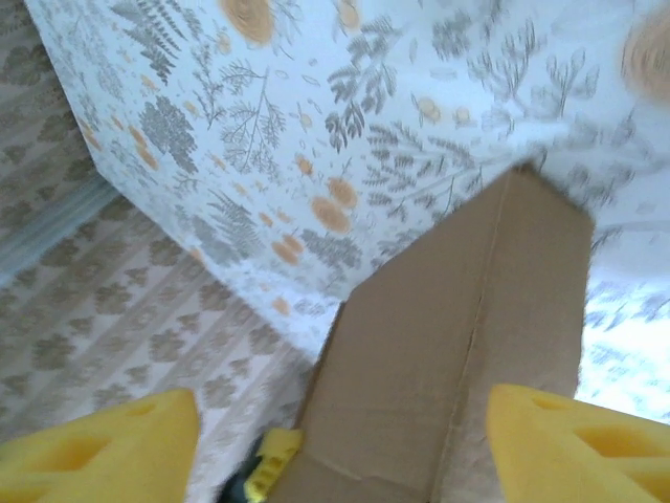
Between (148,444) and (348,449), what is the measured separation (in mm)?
180

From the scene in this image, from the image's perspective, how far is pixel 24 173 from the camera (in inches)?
25.64

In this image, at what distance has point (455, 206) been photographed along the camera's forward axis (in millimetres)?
256

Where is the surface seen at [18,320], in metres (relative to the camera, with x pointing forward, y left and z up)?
(0.743, 0.588, -0.127)

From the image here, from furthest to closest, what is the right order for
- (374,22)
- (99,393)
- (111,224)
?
(111,224) > (99,393) > (374,22)

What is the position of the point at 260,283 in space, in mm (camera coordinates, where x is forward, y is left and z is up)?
(648, 123, -51)

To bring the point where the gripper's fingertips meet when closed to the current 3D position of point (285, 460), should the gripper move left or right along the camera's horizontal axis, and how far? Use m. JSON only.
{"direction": "left", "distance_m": 0.045}

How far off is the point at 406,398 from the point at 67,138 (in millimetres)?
730

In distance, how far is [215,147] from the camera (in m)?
0.400

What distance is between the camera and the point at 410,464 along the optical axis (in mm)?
157

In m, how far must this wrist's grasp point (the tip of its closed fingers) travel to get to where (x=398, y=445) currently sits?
0.097

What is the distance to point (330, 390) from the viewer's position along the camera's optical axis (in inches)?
12.64

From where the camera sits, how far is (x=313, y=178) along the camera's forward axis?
0.334 meters

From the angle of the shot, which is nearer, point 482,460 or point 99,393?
point 482,460

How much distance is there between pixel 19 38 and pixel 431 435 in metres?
0.611

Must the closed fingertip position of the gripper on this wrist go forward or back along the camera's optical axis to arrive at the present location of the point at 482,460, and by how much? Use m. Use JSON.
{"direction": "forward", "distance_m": 0.049}

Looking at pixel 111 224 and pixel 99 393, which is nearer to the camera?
pixel 99 393

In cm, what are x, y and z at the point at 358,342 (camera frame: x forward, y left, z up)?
(30.4, -1.5, -6.7)

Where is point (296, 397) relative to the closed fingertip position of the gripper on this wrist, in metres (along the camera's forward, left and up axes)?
(0.778, 0.089, -0.277)

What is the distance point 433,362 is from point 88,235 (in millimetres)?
853

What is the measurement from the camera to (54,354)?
748mm

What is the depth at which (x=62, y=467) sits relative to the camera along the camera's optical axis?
0.068 metres

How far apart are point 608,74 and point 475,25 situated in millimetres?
56

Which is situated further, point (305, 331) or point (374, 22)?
point (305, 331)

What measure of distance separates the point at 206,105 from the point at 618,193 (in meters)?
0.312

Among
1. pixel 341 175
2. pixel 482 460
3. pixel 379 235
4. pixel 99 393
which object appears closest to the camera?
pixel 482 460

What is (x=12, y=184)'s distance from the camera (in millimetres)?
647
